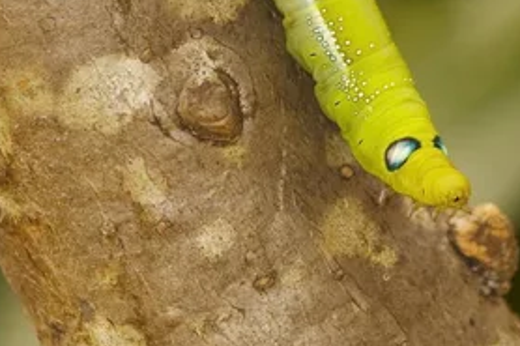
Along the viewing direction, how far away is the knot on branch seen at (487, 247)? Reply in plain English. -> The knot on branch seen at (487, 247) sits about 27.1 cm away.
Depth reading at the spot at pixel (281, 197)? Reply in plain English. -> Its depth is about 25.2 cm.
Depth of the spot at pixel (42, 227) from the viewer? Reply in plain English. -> 24.8 cm.
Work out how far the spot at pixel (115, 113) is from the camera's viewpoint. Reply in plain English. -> Around 24.5 cm.
